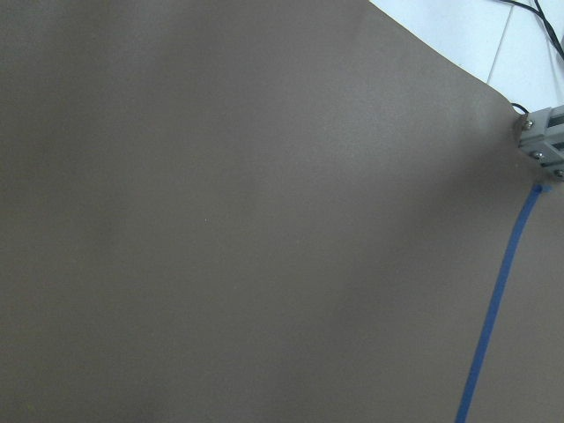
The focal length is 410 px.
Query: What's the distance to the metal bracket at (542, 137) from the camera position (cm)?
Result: 31.9 centimeters.
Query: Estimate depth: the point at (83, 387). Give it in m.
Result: 0.220 meters.
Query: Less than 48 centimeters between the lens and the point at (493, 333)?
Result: Yes.
